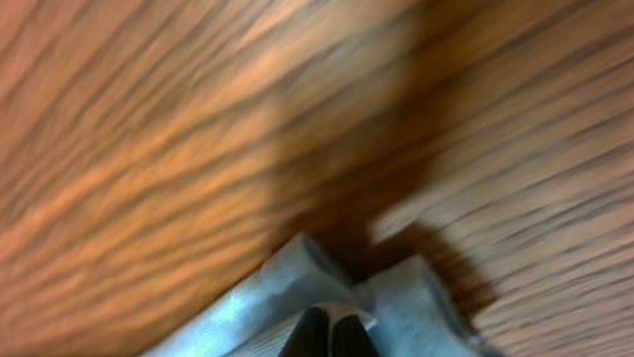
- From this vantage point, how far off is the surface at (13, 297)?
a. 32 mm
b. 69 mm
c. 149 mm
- c
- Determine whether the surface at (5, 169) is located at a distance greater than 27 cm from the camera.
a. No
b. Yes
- a
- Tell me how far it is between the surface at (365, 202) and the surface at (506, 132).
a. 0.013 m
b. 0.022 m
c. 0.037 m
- c
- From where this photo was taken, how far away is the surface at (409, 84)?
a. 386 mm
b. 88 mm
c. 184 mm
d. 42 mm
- b
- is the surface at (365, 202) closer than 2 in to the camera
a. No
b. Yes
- a
